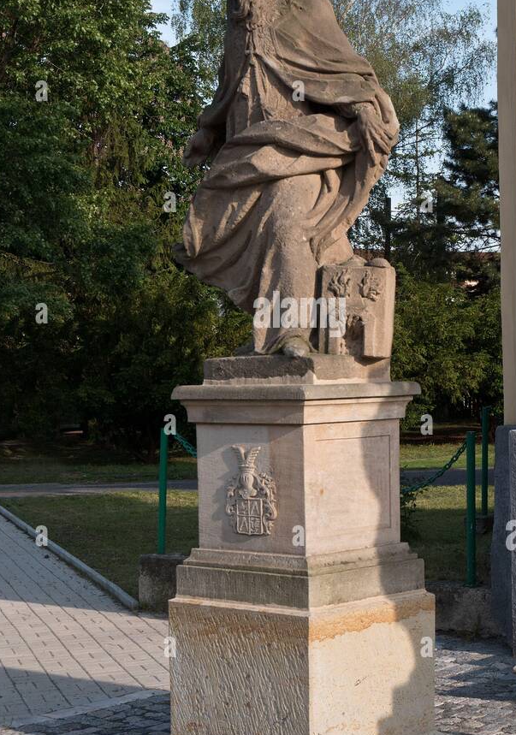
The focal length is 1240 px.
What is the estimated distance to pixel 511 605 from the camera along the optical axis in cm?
815

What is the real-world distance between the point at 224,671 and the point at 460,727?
1522 mm

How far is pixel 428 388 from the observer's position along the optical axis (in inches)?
1145

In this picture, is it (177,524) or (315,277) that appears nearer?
(315,277)

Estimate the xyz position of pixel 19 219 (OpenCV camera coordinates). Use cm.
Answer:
(-450, -279, 2353)

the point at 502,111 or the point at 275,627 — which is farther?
the point at 502,111

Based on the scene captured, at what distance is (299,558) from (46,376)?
2198 cm

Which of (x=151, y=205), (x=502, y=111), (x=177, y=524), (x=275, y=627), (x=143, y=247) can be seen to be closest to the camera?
(x=275, y=627)

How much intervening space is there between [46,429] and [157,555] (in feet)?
54.9

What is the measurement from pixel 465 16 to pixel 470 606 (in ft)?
112

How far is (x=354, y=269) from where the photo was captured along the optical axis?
601 cm

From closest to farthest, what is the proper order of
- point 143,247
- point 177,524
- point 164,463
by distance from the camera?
1. point 164,463
2. point 177,524
3. point 143,247

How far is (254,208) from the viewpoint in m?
6.18

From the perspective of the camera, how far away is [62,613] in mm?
10458

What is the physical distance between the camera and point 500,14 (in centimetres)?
873

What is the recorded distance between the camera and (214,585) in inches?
230

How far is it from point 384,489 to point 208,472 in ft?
2.79

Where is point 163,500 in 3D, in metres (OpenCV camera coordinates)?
(-0.84, 1.18, 11.09)

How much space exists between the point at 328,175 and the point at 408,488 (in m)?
4.93

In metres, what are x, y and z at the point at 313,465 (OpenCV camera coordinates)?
(0.25, 0.44, 5.57)

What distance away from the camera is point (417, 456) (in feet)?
84.6

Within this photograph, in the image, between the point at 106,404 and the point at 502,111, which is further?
the point at 106,404

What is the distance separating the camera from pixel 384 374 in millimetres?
6015
